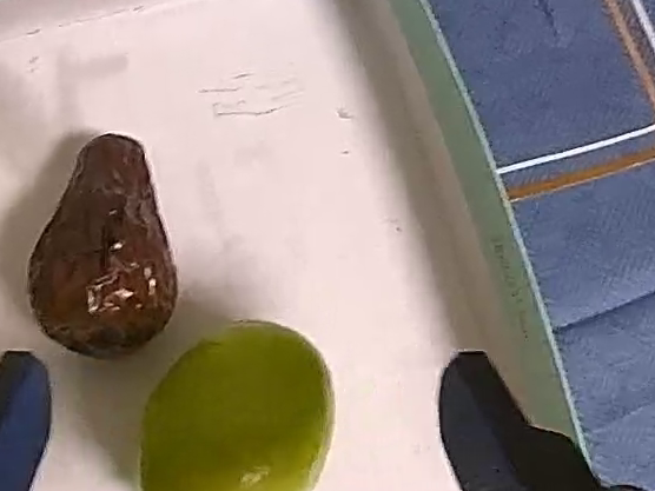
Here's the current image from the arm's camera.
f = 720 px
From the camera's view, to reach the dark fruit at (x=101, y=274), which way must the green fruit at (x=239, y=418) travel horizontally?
left
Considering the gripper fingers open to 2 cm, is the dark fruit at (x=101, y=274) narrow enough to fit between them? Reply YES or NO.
NO
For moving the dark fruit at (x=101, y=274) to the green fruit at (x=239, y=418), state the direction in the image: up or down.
down
